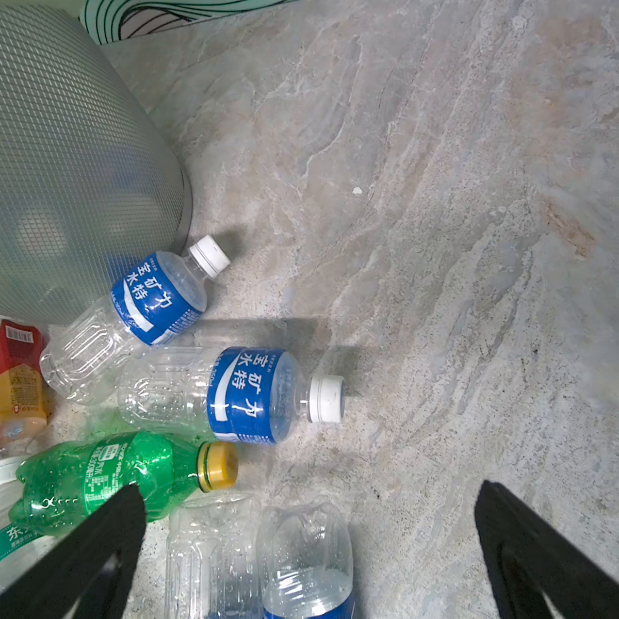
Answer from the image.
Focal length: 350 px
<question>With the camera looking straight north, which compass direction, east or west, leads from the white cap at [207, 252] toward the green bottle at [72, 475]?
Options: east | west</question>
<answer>west</answer>
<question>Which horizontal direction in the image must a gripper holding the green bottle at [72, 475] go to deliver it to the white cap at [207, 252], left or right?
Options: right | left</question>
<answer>right</answer>
